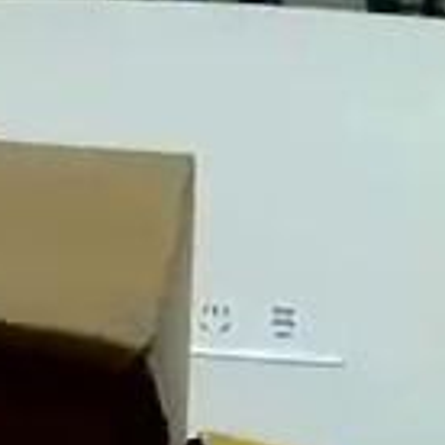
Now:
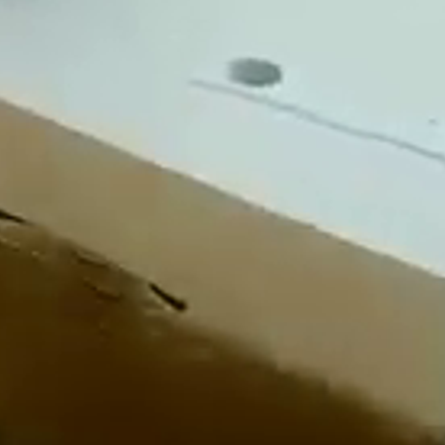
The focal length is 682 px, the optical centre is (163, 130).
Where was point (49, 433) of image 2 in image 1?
moved
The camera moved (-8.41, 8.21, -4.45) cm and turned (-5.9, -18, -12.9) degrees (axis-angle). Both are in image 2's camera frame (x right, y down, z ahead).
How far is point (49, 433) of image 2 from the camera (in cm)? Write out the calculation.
Match in image 1: it moved, so can't triangulate
Depth by eye ~ 8.4 cm
